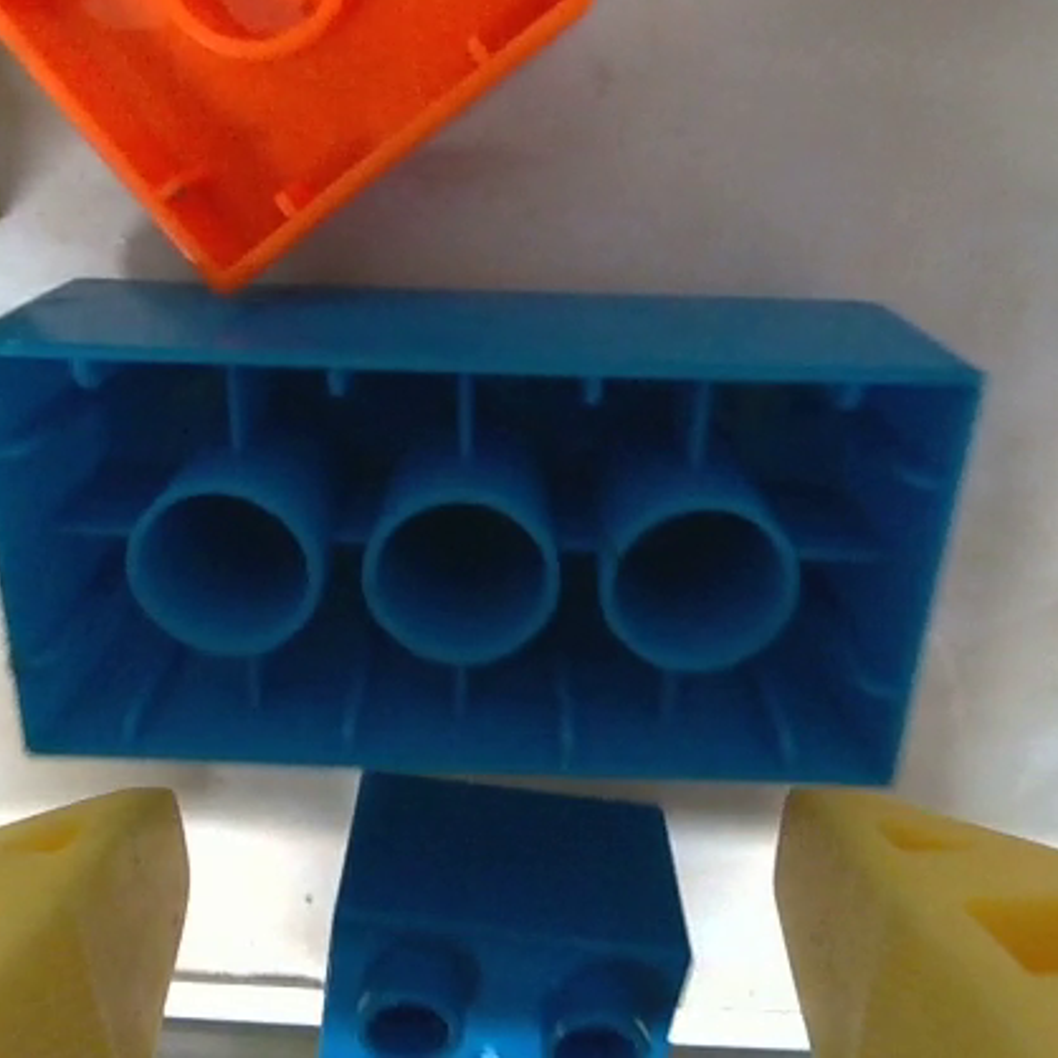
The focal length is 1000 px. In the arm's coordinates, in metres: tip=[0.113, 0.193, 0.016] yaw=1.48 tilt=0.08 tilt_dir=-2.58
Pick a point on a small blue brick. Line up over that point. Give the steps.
Small blue brick: at (507, 920)
Going straight down, the gripper lands at: (482, 837)
Gap right in the image ≈ 0.003 m
Gap up in the image ≈ -0.002 m
Image right, in the arm's axes = (cos(yaw), sin(yaw)) = (cos(1.48), sin(1.48)) = (0.091, 0.996)
Image up, in the arm's axes = (-sin(yaw), cos(yaw)) = (-0.996, 0.091)
Move = gap right · image right + gap up · image up = 0.003 · (0.091, 0.996) + (-0.002) · (-0.996, 0.091) = (0.002, 0.003) m
Goal = tip + move = (0.113, 0.193) + (0.002, 0.003) = (0.115, 0.196) m
Distance to move = √(0.002² + 0.003²) = 0.004 m
Lined up before moving (within 0.02 m)? 0.004 < 0.02, so yes
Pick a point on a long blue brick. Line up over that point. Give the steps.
Long blue brick: at (464, 527)
Going straight down, the gripper lands at: (482, 837)
Gap right in the image ≈ -0.001 m
Gap up in the image ≈ 0.034 m
Image right, in the arm's axes = (cos(yaw), sin(yaw)) = (cos(1.48), sin(1.48)) = (0.091, 0.996)
Image up, in the arm's axes = (-sin(yaw), cos(yaw)) = (-0.996, 0.091)
Move = gap right · image right + gap up · image up = -0.001 · (0.091, 0.996) + 0.034 · (-0.996, 0.091) = (-0.034, 0.002) m
Goal = tip + move = (0.113, 0.193) + (-0.034, 0.002) = (0.079, 0.195) m
Distance to move = √((-0.034)² + 0.002²) = 0.034 m
Lined up before moving (within 0.02 m)? 0.034 ≥ 0.02, so no
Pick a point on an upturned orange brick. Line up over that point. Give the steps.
Upturned orange brick: at (236, 21)
Going straight down, the gripper lands at: (482, 837)
Gap right in the image ≈ -0.017 m
Gap up in the image ≈ 0.070 m
Image right, in the arm's axes = (cos(yaw), sin(yaw)) = (cos(1.48), sin(1.48)) = (0.091, 0.996)
Image up, in the arm's axes = (-sin(yaw), cos(yaw)) = (-0.996, 0.091)
Move = gap right · image right + gap up · image up = -0.017 · (0.091, 0.996) + 0.070 · (-0.996, 0.091) = (-0.071, -0.011) m
Goal = tip + move = (0.113, 0.193) + (-0.071, -0.011) = (0.042, 0.182) m
Distance to move = √((-0.071)² + (-0.011)²) = 0.072 m
Lined up before moving (within 0.02 m)? 0.072 ≥ 0.02, so no
